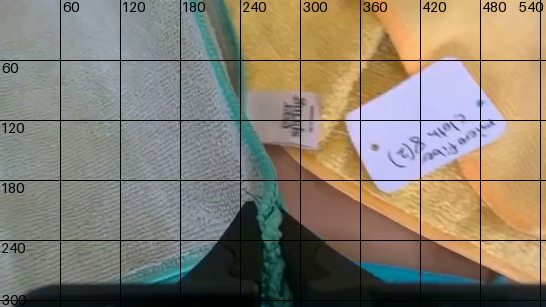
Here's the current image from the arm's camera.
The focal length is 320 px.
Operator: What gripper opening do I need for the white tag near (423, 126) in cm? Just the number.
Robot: 3.4
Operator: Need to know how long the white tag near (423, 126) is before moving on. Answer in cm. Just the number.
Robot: 4.8
